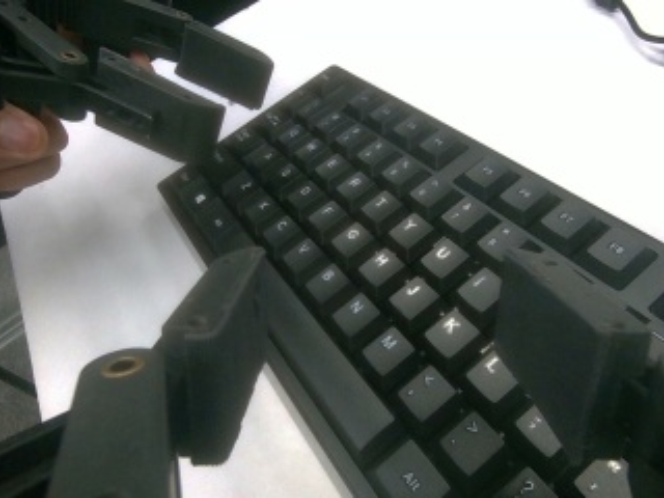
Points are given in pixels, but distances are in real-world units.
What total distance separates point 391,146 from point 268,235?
2.74 inches

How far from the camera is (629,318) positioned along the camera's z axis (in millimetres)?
67

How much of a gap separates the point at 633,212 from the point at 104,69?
7.95 inches

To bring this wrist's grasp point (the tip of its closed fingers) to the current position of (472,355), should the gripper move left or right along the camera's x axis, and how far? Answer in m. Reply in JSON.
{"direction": "right", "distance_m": 0.033}

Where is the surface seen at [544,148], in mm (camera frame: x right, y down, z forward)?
(101, -48, 212)

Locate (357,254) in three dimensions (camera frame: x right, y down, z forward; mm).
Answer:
(10, 2, 178)

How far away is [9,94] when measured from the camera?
5.67 inches

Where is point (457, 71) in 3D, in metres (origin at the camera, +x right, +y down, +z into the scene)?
(0.075, -0.106, 0.267)

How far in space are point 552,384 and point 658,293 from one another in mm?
87

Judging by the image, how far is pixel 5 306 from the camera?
121.4 cm

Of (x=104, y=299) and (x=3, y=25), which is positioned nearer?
(x=3, y=25)

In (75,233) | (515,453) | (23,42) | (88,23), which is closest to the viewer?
(515,453)

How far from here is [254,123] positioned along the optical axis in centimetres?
25.7

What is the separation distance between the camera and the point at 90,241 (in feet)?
0.856

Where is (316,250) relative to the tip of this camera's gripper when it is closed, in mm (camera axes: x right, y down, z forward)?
(-18, -6, 73)

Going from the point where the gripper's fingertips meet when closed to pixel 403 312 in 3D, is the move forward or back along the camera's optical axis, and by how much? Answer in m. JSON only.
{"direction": "forward", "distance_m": 0.043}

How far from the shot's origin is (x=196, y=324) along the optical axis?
0.223ft

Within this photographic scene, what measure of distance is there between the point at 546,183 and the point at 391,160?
6.7cm

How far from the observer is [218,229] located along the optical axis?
0.212m

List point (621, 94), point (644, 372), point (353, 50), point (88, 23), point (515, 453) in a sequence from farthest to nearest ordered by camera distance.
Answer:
point (353, 50)
point (621, 94)
point (88, 23)
point (515, 453)
point (644, 372)

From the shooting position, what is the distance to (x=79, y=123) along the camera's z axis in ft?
1.158

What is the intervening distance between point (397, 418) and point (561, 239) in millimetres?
83

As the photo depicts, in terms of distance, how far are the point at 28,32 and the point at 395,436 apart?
6.68 inches

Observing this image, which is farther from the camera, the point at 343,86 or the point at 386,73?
the point at 386,73

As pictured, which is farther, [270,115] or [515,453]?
[270,115]

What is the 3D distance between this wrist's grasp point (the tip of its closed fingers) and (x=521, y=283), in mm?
36

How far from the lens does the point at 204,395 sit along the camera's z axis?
6.7 centimetres
